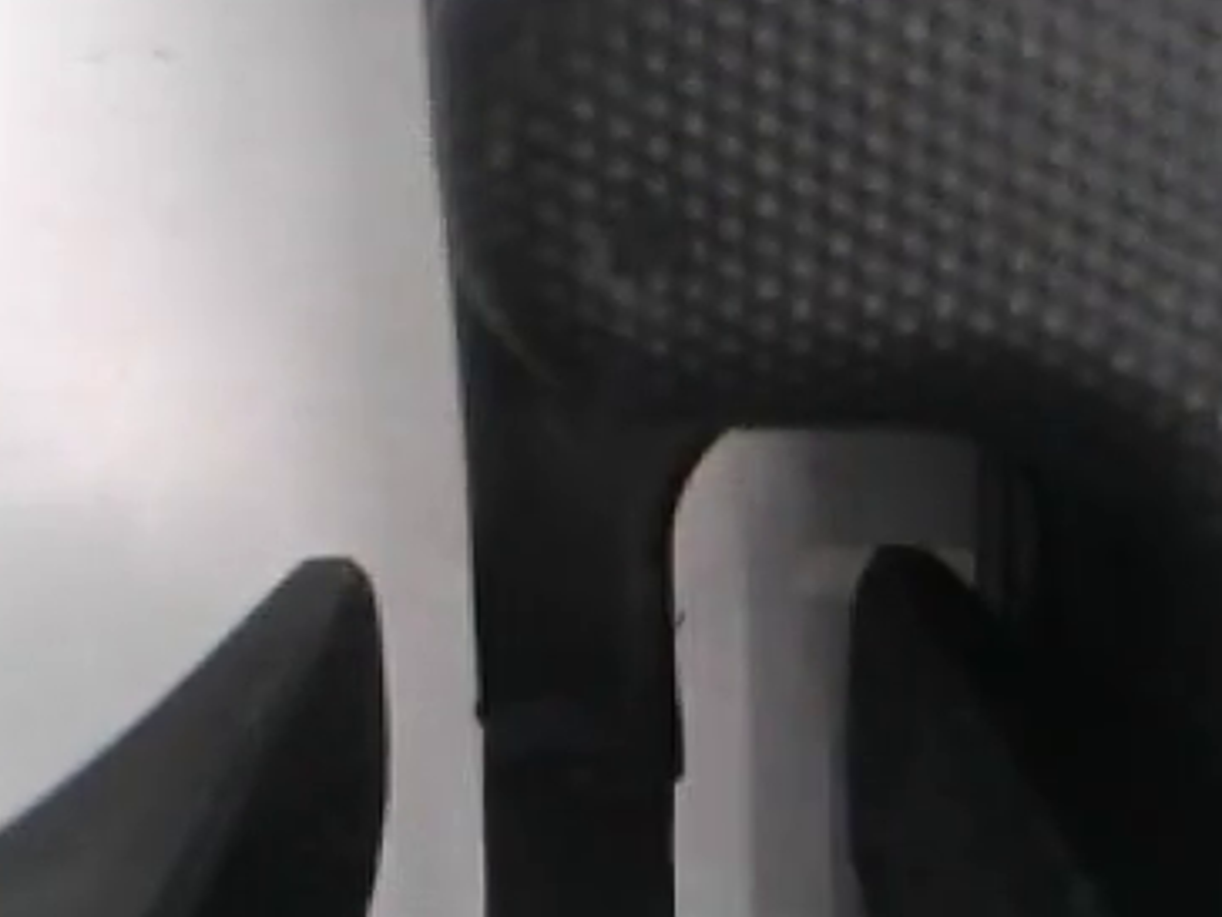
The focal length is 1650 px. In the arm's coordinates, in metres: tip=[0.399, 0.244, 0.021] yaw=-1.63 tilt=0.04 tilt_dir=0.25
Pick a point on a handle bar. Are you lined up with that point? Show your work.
Handle bar: at (569, 686)
Where the gripper would land: (611, 763)
Offset right in the picture ≈ -0.003 m
Offset up in the picture ≈ 0.007 m
Picture right, in the arm's axes = (cos(yaw), sin(yaw)) = (cos(-1.63), sin(-1.63)) = (-0.059, -0.998)
Picture up, in the arm's axes = (-sin(yaw), cos(yaw)) = (0.998, -0.059)
Move = offset right × picture right + offset up × picture up = -0.003 × (-0.059, -0.998) + 0.007 × (0.998, -0.059) = (0.007, 0.003) m
Goal = tip + move = (0.399, 0.244) + (0.007, 0.003) = (0.406, 0.247) m
Length of the move = √(0.007² + 0.003²) = 0.008 m
Lined up (within 0.02 m)? 0.008 < 0.02, so yes
